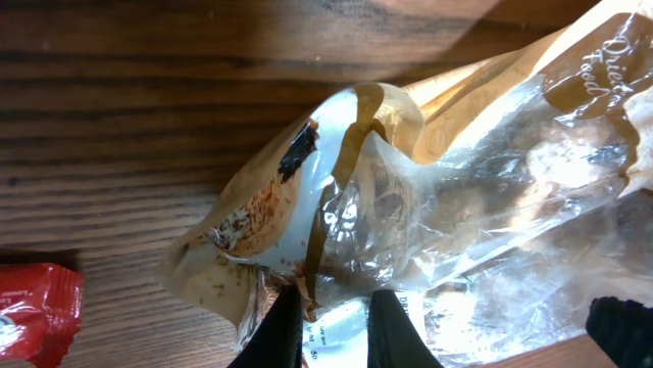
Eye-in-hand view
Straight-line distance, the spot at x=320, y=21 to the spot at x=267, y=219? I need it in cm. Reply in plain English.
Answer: The spot at x=320, y=21 and the spot at x=267, y=219 sit about 4.7 cm from each other.
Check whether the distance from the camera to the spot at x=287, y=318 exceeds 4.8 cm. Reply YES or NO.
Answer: YES
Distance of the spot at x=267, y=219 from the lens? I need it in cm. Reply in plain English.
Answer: The spot at x=267, y=219 lies at roughly 7.6 cm from the camera.
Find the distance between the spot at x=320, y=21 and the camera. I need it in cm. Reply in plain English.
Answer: From the viewpoint of this photo, the spot at x=320, y=21 is 7.7 cm away.
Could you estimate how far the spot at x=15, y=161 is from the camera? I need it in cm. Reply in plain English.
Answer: The spot at x=15, y=161 has a depth from the camera of 7.5 cm.
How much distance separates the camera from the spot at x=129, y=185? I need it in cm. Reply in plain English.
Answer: Along the camera's viewing axis, the spot at x=129, y=185 is 8.5 cm out.
